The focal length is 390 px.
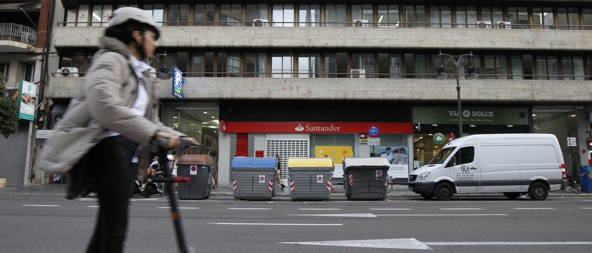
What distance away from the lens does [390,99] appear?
850 inches

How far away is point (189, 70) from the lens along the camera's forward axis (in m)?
22.8

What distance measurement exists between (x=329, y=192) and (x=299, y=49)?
11.3 metres

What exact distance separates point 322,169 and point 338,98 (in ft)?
27.6

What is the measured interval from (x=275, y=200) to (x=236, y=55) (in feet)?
37.5

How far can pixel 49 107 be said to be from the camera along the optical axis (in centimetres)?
2225

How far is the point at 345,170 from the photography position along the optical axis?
14445mm

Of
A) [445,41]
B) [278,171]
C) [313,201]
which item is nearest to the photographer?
[313,201]

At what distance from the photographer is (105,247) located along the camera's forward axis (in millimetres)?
2109

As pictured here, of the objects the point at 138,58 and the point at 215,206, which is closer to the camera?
the point at 138,58

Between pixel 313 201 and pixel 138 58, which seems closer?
pixel 138 58

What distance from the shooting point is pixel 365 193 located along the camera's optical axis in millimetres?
13906

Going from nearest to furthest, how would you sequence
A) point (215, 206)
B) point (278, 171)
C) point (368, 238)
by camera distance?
point (368, 238) < point (215, 206) < point (278, 171)

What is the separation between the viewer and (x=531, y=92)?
2178cm

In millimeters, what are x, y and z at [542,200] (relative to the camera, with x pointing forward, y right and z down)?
(13922, 8771, 2639)

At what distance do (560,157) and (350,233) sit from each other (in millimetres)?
12148

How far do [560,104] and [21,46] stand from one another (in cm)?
3101

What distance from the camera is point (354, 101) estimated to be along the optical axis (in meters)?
22.1

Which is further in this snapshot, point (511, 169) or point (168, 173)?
point (511, 169)

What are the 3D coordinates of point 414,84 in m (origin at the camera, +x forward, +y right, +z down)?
(21.70, 6.57, -2.32)

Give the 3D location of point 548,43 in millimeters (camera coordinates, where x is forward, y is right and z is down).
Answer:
(22203, 14303, -4733)

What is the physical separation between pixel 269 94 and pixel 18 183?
49.4 feet

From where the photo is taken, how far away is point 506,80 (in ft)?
72.1
